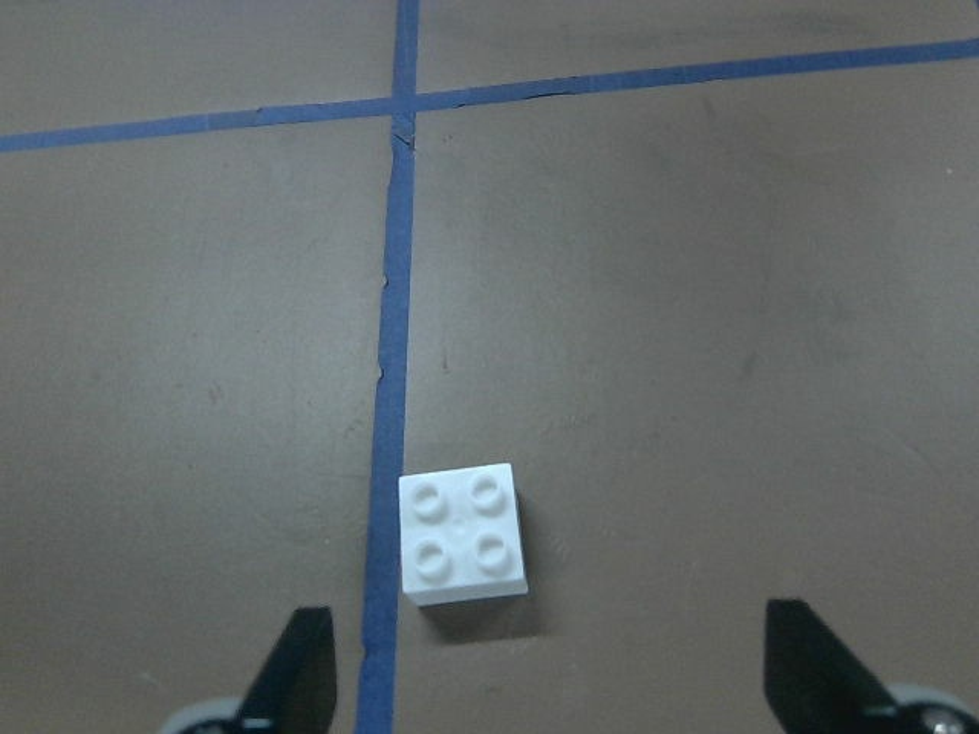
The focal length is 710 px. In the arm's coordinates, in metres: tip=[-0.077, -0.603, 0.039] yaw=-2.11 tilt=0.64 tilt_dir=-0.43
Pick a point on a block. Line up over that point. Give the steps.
Block: at (461, 535)
Where the gripper would land: (548, 648)
Offset right in the picture ≈ -0.021 m
Offset up in the picture ≈ 0.026 m
Picture right, in the arm's axes = (cos(yaw), sin(yaw)) = (cos(-2.11), sin(-2.11)) = (-0.513, -0.858)
Picture up, in the arm's axes = (-sin(yaw), cos(yaw)) = (0.858, -0.513)
Move = offset right × picture right + offset up × picture up = -0.021 × (-0.513, -0.858) + 0.026 × (0.858, -0.513) = (0.033, 0.005) m
Goal = tip + move = (-0.077, -0.603) + (0.033, 0.005) = (-0.044, -0.598) m
Distance to move = √(0.033² + 0.005²) = 0.033 m
Lined up before moving (within 0.02 m)? 0.033 ≥ 0.02, so no
